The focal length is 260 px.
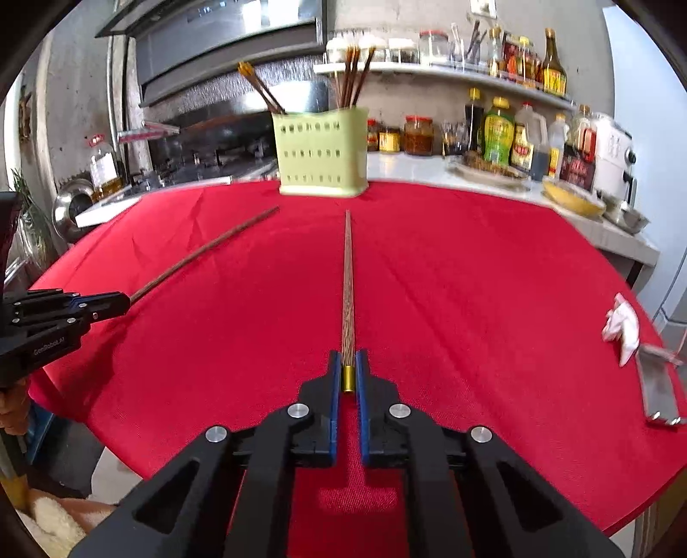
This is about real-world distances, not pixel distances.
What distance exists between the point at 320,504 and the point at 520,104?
1.006 metres

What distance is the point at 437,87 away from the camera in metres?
0.616

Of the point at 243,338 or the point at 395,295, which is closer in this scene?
the point at 243,338

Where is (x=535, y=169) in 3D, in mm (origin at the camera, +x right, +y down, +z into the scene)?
(574, -379, 589)

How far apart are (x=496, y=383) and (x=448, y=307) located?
0.070 m

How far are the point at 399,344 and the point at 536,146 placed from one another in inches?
32.44

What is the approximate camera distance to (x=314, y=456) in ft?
0.210

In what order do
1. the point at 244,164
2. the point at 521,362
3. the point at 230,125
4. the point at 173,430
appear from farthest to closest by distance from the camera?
the point at 244,164 > the point at 230,125 > the point at 521,362 > the point at 173,430

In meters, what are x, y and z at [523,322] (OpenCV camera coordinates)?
(0.134, 0.022, 0.168)

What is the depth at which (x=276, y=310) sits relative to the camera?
187mm

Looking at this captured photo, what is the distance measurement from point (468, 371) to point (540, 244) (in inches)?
9.41

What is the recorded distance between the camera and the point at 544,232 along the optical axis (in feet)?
0.967

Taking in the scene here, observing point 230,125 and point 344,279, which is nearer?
point 344,279

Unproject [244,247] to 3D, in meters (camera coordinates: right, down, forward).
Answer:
(-0.110, -0.050, 0.267)

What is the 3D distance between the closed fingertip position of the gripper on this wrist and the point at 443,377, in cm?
5.7

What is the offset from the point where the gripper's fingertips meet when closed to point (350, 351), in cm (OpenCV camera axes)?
(0.1, -0.5, 1.3)

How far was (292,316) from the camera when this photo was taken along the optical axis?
0.183 m

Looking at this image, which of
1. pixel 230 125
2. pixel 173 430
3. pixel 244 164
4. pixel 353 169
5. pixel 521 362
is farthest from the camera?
pixel 244 164

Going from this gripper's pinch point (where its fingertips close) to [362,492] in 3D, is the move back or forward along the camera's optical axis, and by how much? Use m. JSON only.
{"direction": "back", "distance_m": 0.037}

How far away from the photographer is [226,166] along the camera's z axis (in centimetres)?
63.8

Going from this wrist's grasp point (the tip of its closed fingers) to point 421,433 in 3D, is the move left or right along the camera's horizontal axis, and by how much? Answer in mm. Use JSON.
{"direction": "right", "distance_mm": 21}

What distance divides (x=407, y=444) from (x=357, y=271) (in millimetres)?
169

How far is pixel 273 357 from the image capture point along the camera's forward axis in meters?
0.154

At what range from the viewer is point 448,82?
59.1 cm

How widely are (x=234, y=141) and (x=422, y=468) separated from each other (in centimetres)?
80.0

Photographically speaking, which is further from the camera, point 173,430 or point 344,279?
point 344,279

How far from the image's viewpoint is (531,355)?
144 millimetres
